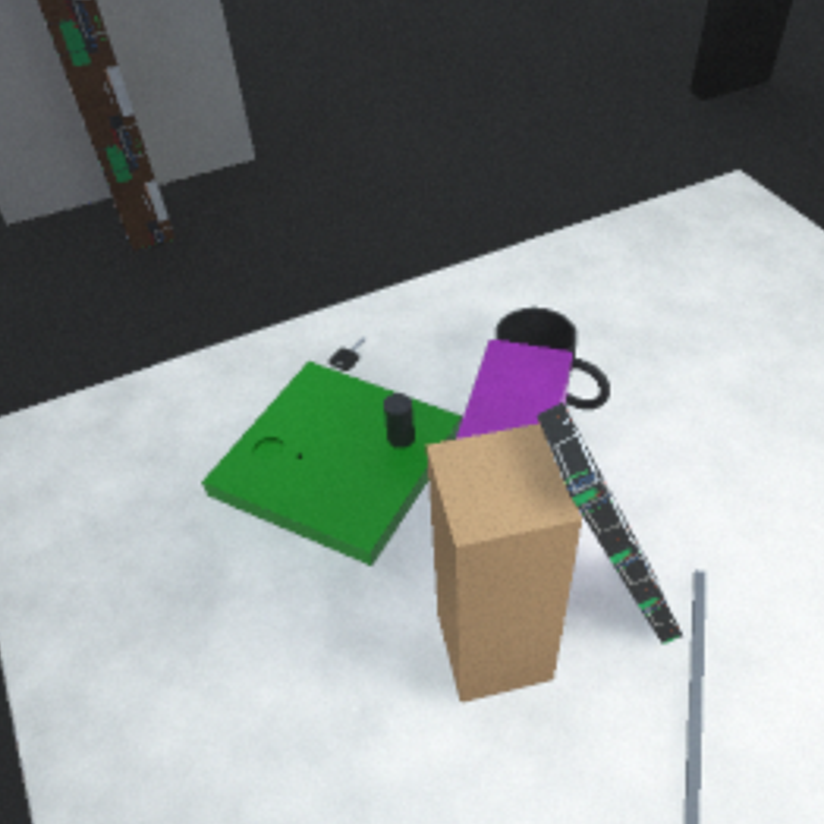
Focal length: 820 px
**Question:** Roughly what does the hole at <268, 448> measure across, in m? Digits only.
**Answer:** 0.03

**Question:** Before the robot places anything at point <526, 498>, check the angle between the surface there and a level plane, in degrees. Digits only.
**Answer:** 0

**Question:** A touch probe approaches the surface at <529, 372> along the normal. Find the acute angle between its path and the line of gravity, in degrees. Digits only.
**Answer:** 0

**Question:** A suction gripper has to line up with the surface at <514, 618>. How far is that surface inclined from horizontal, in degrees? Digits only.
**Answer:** 90

